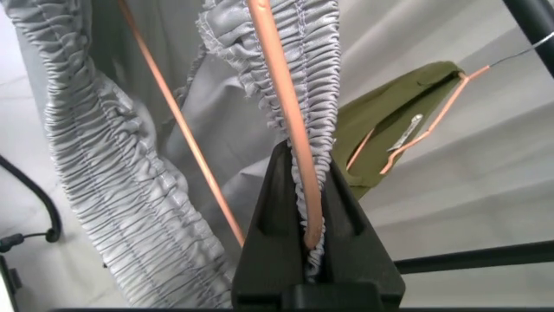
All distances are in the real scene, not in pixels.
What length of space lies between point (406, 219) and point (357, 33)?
0.72 m

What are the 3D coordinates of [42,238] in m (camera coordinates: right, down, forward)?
(-0.706, 0.258, 0.857)

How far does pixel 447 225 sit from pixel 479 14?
65.0cm

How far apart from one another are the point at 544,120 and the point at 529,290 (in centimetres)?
48.9

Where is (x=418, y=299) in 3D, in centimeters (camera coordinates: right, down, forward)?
(57.2, 56.1, 107.4)

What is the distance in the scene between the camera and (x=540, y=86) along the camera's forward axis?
69.0 centimetres

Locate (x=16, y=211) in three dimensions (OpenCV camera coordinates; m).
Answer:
(-0.781, 0.171, 0.850)

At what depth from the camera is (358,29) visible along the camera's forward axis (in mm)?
1039

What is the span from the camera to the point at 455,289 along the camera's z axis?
3.112 feet

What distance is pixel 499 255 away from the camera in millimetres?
331

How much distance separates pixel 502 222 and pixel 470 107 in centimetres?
35.2

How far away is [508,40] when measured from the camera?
2.360 feet

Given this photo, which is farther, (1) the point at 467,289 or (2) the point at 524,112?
(1) the point at 467,289

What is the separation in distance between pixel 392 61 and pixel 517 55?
34.8cm

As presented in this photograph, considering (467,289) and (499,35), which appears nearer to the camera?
(499,35)

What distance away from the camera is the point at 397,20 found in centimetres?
91.4

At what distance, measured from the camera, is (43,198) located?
2.935ft

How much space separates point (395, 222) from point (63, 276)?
1125 mm

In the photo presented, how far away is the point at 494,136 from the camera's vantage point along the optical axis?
780 millimetres

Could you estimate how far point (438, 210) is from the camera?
0.93 meters
